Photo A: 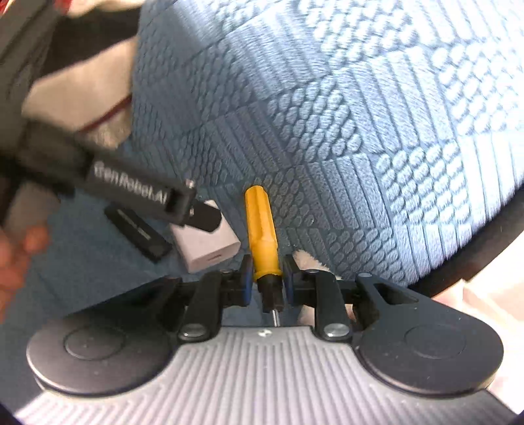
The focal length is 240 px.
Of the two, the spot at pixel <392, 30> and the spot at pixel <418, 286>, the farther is the spot at pixel <418, 286>.
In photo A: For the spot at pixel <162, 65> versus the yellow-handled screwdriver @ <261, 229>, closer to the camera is the yellow-handled screwdriver @ <261, 229>.
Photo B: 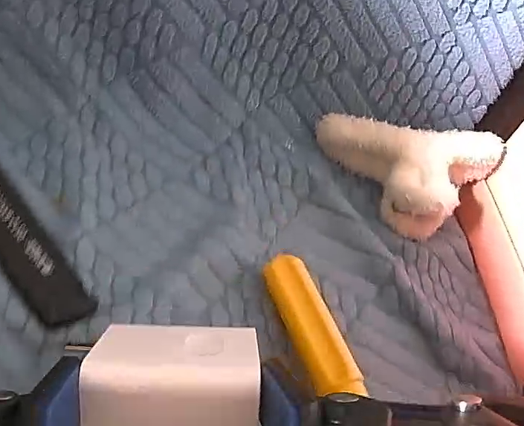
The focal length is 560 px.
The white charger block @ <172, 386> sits 13 cm from the camera.
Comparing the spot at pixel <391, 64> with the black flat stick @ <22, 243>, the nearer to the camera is the black flat stick @ <22, 243>.
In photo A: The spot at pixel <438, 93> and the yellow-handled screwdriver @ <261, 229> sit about 14 cm from each other.
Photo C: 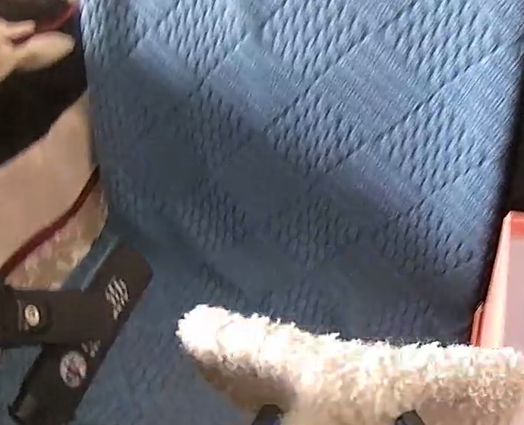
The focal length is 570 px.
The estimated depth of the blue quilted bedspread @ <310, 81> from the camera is 40 cm.
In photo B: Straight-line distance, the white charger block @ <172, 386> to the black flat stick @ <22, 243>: 11 cm.
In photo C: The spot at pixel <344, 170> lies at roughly 43 cm from the camera.
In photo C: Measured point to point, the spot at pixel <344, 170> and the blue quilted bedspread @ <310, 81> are 7 cm apart.
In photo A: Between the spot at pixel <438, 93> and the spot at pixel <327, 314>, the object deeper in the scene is the spot at pixel <438, 93>.
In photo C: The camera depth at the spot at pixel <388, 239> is 43 cm.
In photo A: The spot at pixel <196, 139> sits 23 cm from the camera.
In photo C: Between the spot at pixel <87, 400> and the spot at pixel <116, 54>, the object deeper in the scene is the spot at pixel <116, 54>.
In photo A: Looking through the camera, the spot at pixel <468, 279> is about 14 cm away.
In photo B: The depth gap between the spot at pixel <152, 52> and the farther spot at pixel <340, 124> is 4 cm.
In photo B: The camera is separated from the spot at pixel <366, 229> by 30 cm.
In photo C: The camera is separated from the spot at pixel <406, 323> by 43 cm.
